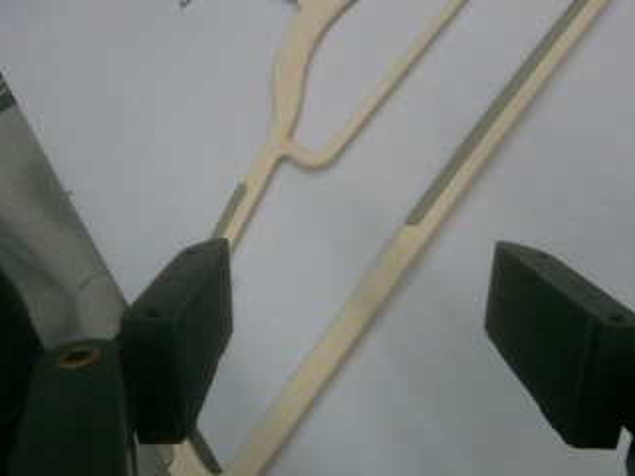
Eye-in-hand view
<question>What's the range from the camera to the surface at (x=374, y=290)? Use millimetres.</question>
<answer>173mm</answer>
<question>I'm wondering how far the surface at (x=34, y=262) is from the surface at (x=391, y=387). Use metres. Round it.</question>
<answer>0.24m</answer>
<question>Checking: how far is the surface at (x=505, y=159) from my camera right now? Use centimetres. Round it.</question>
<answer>19cm</answer>
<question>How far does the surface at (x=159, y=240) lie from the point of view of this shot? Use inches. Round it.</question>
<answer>8in</answer>
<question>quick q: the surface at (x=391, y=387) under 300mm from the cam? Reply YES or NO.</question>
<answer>YES</answer>
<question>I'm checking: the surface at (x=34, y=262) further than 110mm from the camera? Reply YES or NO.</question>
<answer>YES</answer>
